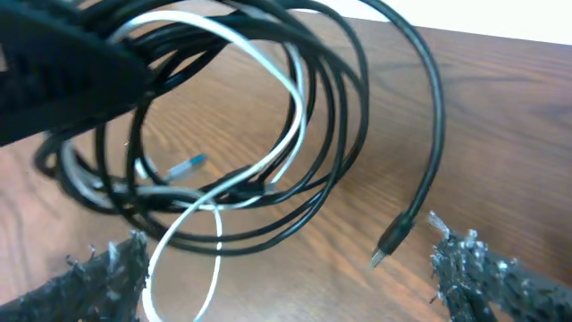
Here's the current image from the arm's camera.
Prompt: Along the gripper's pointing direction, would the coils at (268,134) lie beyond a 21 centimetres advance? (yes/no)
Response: yes

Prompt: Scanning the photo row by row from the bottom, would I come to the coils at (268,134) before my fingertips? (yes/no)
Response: no

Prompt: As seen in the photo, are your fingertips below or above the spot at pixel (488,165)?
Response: below

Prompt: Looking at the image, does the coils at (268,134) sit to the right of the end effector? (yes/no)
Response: no

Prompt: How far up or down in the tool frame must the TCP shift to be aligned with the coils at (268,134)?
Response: 6.4 centimetres down

